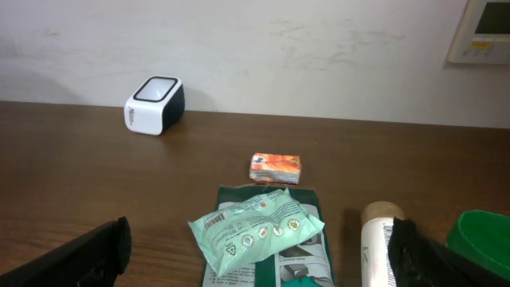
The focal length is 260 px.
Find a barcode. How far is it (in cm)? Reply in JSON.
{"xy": [220, 218], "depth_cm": 27.9}
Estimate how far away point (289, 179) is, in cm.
39.1
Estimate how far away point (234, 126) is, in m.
0.57
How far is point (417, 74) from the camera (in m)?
0.54
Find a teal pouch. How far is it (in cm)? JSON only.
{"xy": [252, 229], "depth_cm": 25.8}
